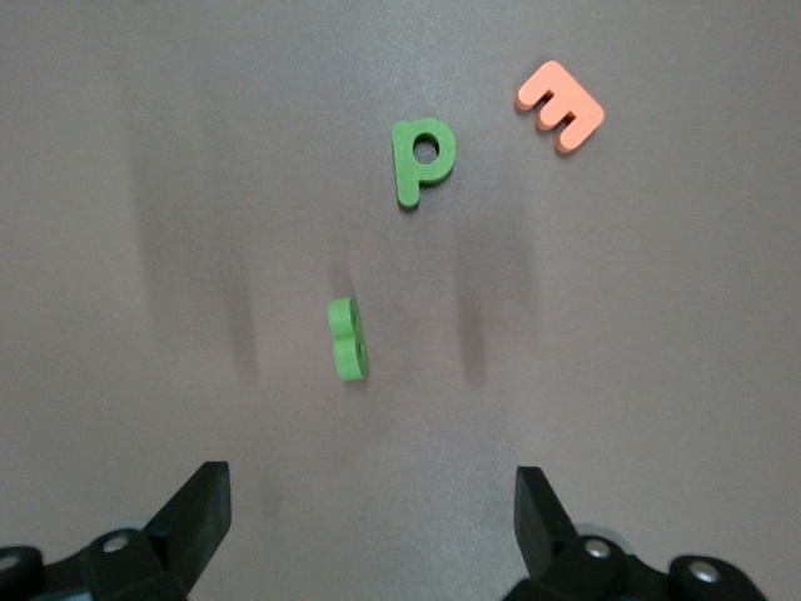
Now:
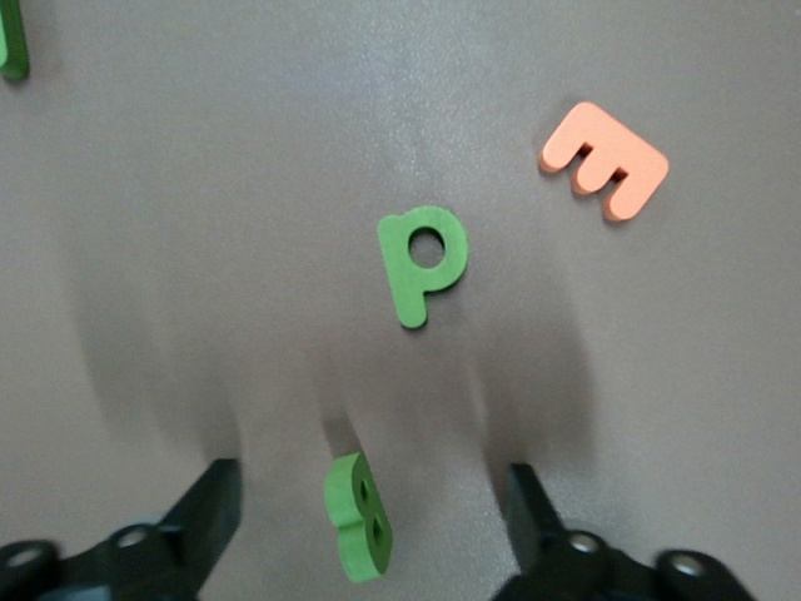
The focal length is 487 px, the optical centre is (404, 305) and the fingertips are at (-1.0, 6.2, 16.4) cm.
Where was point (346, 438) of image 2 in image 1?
[345, 286]
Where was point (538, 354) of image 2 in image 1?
[499, 243]
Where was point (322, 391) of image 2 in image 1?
[331, 249]
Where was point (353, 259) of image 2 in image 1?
[369, 153]
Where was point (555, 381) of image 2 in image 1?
[510, 265]
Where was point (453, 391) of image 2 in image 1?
[432, 262]
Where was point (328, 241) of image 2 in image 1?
[353, 136]
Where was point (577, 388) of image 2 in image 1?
[525, 273]
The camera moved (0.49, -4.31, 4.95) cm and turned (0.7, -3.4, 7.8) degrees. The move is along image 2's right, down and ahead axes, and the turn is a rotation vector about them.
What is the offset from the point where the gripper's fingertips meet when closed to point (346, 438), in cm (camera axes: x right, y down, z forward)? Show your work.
In image 1: (345, 286)
Lens distortion: small
Without the rotation = (345, 286) rotated by (-0.7, 3.4, -7.8) degrees = (372, 298)
Shift in y = 298 - 438 = -140 px
Pixels from centre = 298 - 305 = -7 px
Depth = (focal length * move down - pixels from centre * move ahead) / shift = (487 * (-4.31) - (-7) * 4.95) / (-140) = (-2098.97 - (-34.65)) / (-140) = -2064.32 / (-140) = 14.7 cm
Right of the camera = (x - centre x) * depth / focal length = (346 - 404) * 14.7 / 487 = -1.8 cm
Down from the camera = (y - centre y) * depth / focal length = (438 - 305) * 14.7 / 487 = 4.0 cm
Offset = (right, down, depth) - fingertips = (-1.8, 4.0, 14.7) - (-1.0, 6.2, 16.4) = (-0.8, -2.2, -1.7) cm
Is that point where the fingertips would close? no
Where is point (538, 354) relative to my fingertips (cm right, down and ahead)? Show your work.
In image 1: (499, 243)
Lens distortion: small
Without the rotation = (499, 243) rotated by (-0.7, 3.4, -7.8) degrees = (520, 234)
Shift in y = 234 - 354 = -120 px
Pixels from centre = 234 - 305 = -71 px
Depth = (focal length * move down - pixels from centre * move ahead) / shift = (487 * (-4.31) - (-71) * 4.95) / (-120) = (-2098.97 - (-351.45)) / (-120) = -1747.52 / (-120) = 14.6 cm
Right of the camera = (x - centre x) * depth / focal length = (538 - 404) * 14.6 / 487 = 4.0 cm
Down from the camera = (y - centre y) * depth / focal length = (354 - 305) * 14.6 / 487 = 1.5 cm
Offset = (right, down, depth) - fingertips = (4.0, 1.5, 14.6) - (-1.0, 6.2, 16.4) = (5.0, -4.7, -1.8) cm
Is that point where the fingertips would close? no
